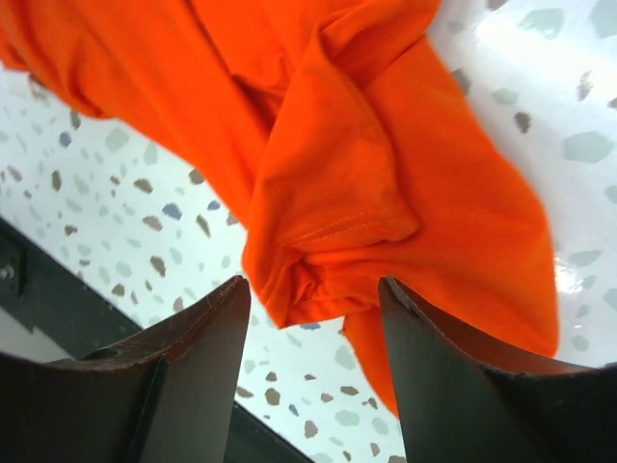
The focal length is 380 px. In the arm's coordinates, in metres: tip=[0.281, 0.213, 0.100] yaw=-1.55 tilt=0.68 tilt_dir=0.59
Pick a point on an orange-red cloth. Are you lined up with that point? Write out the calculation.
Orange-red cloth: at (318, 111)
Going straight down, the gripper lands at: (349, 248)
Gap right in the picture ≈ -0.012 m
Gap up in the picture ≈ 0.064 m
Picture right, in the arm's axes = (cos(yaw), sin(yaw)) = (cos(-1.55), sin(-1.55)) = (0.021, -1.000)
Picture up, in the arm's axes = (-sin(yaw), cos(yaw)) = (1.000, 0.021)
Move = gap right * picture right + gap up * picture up = -0.012 * (0.021, -1.000) + 0.064 * (1.000, 0.021) = (0.064, 0.013) m
New position = tip + move = (0.281, 0.213) + (0.064, 0.013) = (0.345, 0.226) m
Length of the move = sqrt(0.064^2 + 0.013^2) = 0.065 m
Lined up (within 0.02 m)? 0.065 >= 0.02, so no
